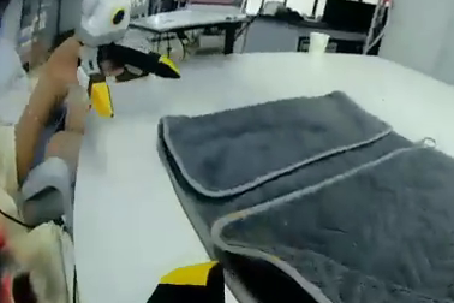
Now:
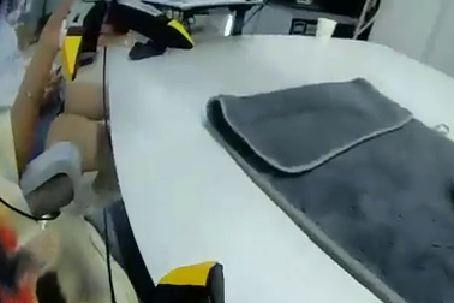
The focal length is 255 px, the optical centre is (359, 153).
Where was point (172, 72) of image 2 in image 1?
[148, 94]
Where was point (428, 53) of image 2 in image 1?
[438, 66]
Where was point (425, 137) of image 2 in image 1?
[403, 153]
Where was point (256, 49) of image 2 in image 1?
[239, 68]
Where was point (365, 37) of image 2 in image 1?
[375, 53]
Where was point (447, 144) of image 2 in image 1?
[430, 161]
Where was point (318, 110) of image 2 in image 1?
[275, 127]
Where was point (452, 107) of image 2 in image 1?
[449, 118]
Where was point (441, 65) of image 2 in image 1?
[452, 78]
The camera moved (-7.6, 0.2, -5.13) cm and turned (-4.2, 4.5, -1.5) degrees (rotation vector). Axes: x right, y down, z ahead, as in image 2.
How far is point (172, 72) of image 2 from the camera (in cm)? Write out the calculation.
Match in image 1: (148, 94)
Lens distortion: too large to triangulate
Estimated depth ≈ 35.3 cm
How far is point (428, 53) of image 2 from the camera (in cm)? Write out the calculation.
Match in image 1: (438, 66)
Lens distortion: too large to triangulate
Estimated depth ≈ 259.0 cm
